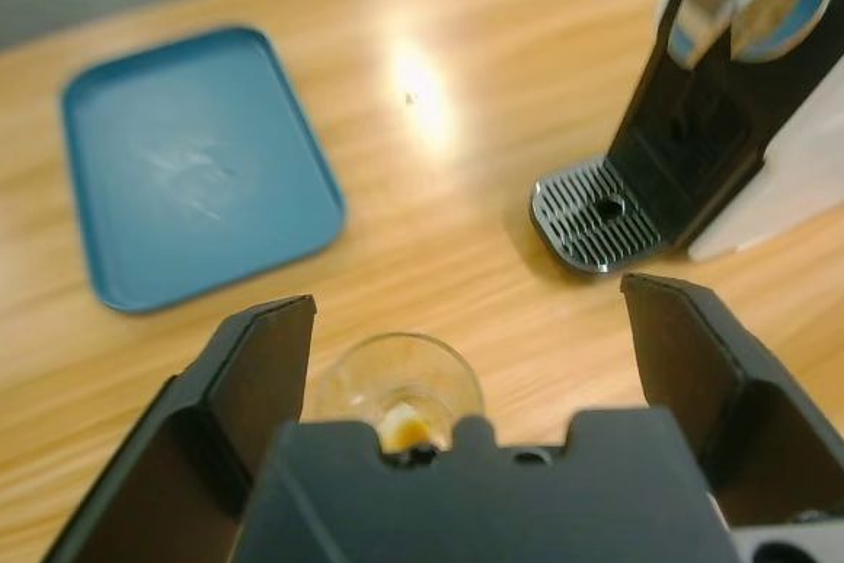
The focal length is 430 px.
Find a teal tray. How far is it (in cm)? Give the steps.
Location: (192, 165)
Edges: (76, 207), (307, 121)
Size in the image = sqrt((307 - 76)^2 + (207 - 121)^2) = 246 px
Actual size: about 17.1 cm
Distance from the camera = focal length * actual size / size in the image = 430 * 17.1 / 246 = 29.9 cm
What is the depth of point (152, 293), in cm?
28.1
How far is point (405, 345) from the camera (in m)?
0.276
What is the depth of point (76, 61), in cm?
35.3
